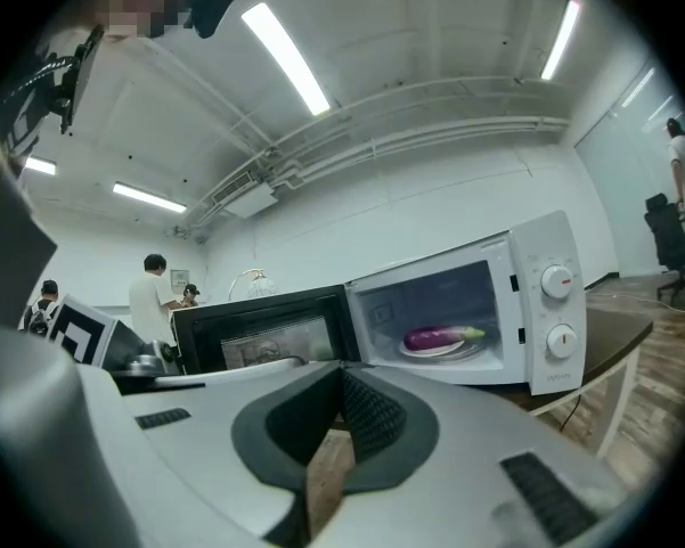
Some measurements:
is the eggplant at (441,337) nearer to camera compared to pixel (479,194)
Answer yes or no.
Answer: yes
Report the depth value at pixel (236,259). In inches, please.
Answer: around 132 inches
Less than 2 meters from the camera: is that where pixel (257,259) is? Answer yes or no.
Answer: no
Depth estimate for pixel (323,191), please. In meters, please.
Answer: around 2.75 meters
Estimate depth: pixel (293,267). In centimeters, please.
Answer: around 286 centimeters
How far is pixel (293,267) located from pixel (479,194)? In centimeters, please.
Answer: around 310 centimeters
